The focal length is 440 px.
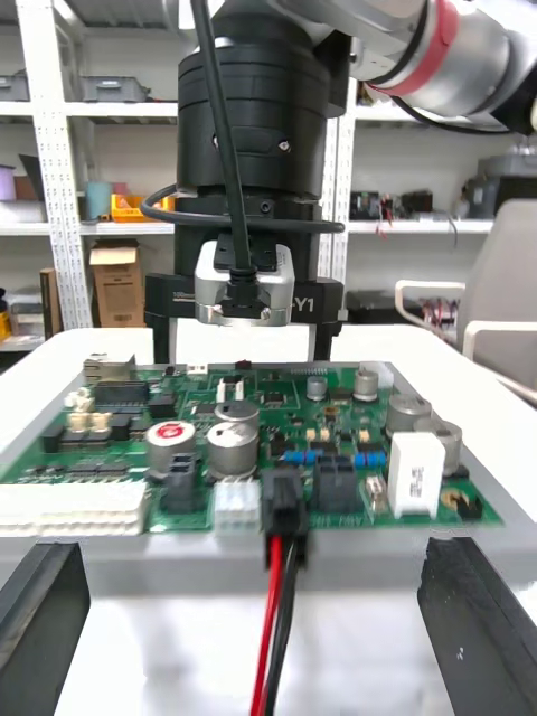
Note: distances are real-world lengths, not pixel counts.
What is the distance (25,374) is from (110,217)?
72.33 inches

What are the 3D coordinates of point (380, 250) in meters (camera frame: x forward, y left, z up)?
(2.755, -0.730, 0.670)

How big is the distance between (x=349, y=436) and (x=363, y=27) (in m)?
0.212

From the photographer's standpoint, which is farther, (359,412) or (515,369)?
(515,369)

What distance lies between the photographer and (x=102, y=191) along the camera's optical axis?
224.4 cm

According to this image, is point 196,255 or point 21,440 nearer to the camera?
point 21,440

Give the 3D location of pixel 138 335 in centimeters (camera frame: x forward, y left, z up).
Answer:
(82.8, 23.8, 4.0)

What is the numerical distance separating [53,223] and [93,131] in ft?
2.084

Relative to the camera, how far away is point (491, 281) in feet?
4.485

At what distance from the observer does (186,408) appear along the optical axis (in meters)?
0.218

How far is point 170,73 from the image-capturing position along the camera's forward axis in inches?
91.61

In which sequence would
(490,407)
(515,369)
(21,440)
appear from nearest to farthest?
(21,440) → (490,407) → (515,369)

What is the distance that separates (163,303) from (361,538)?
0.520 feet

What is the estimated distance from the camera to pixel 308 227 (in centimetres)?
20.9

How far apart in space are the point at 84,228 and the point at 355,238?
156.2 cm

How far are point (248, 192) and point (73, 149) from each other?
92.47 inches

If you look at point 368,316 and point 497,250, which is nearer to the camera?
point 497,250

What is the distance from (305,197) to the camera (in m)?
0.236

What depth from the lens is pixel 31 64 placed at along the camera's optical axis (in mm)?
1922

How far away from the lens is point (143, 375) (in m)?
0.257

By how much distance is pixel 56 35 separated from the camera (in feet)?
6.360

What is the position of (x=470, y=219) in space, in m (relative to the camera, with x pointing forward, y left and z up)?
(2.560, -1.207, 0.804)

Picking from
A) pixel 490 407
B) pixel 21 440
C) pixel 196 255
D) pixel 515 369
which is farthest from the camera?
pixel 515 369
